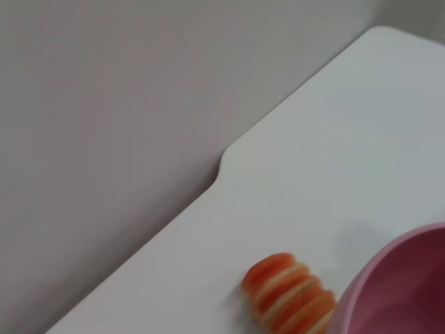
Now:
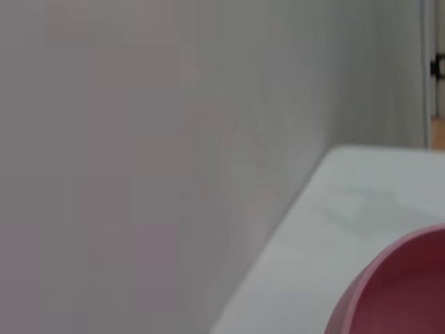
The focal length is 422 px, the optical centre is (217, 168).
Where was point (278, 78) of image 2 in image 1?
out of view
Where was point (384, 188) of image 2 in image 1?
[418, 71]
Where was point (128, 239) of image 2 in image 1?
[202, 26]
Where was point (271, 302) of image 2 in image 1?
[290, 138]
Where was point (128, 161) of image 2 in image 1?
out of view
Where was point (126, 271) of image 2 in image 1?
[191, 57]
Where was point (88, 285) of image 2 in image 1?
[161, 55]
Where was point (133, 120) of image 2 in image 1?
out of view
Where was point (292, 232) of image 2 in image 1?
[321, 87]
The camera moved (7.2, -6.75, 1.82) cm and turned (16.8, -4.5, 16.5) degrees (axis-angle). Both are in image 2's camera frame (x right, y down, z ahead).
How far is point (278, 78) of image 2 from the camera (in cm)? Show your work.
Match in image 1: out of view, so can't triangulate
Depth by eye ≈ 53.1 cm
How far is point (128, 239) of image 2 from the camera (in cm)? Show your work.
Match in image 1: (202, 26)
Lens distortion: small
With the camera's turn undone = (202, 26) rotated by (-16.8, 4.5, -16.5) degrees = (214, 158)
Disparity in x = 214 - 128 = 86 px
Pixels from centre = 214 - 217 = -3 px
Depth = (focal length * move right - pixels from centre * move ahead) / disparity = (422 * 7.2 - (-3) * 1.82) / 86 = (3038.4 - (-5.46)) / 86 = 3043.86 / 86 = 35.4 cm
